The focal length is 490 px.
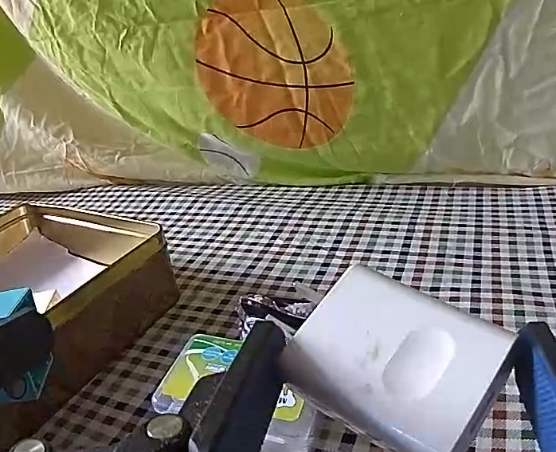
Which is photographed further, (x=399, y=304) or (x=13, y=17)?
(x=13, y=17)

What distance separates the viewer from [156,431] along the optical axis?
8.1 centimetres

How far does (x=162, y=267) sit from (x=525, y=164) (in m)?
0.337

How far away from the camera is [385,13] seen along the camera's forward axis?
391 mm

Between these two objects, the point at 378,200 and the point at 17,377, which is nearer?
the point at 17,377

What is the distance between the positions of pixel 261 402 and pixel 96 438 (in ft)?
0.554

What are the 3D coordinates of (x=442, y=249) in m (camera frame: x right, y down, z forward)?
(0.122, 0.019, 0.352)

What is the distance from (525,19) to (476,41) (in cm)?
4.9

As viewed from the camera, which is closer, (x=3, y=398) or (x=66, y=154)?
(x=3, y=398)

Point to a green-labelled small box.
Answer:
(201, 365)

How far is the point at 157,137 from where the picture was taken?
1.715 feet

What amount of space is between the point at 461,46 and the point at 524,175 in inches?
5.58

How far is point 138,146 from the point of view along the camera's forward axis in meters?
0.540

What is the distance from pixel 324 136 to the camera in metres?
0.454

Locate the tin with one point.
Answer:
[122, 293]

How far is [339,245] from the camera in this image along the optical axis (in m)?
0.385

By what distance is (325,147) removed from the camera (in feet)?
1.511

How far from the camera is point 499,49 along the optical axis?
0.377 metres

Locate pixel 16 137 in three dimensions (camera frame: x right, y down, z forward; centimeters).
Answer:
(-34.8, -10.6, 56.6)

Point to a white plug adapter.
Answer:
(401, 365)
